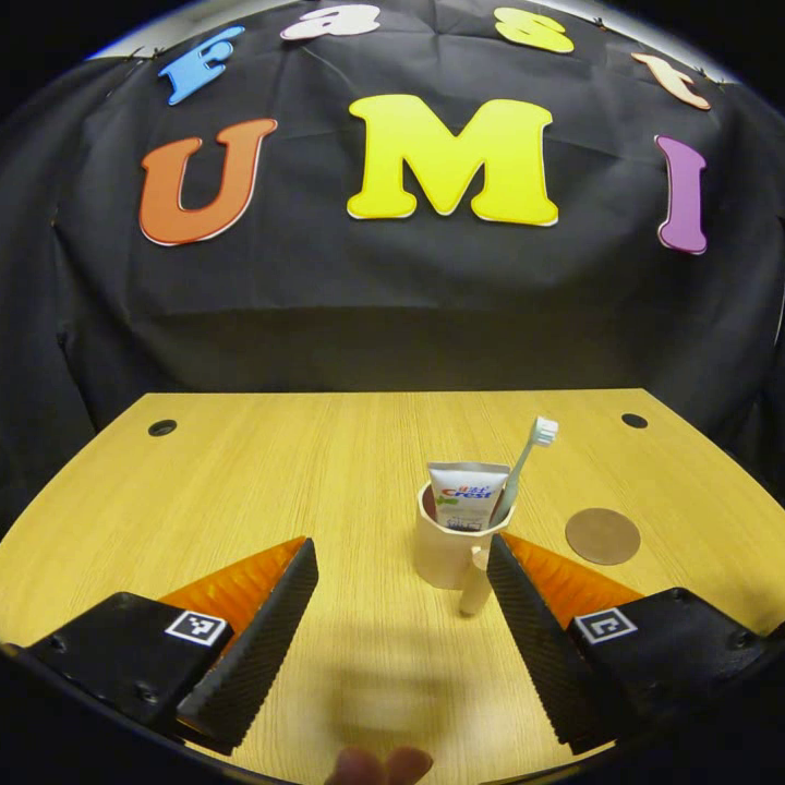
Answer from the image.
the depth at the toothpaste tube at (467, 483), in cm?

20.9

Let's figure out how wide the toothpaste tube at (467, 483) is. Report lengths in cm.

4.1

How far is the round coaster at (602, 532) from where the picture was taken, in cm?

31.0

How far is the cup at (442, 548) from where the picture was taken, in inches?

9.1

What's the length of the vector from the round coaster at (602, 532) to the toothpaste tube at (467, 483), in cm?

22.5

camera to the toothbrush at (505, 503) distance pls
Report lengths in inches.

8.7

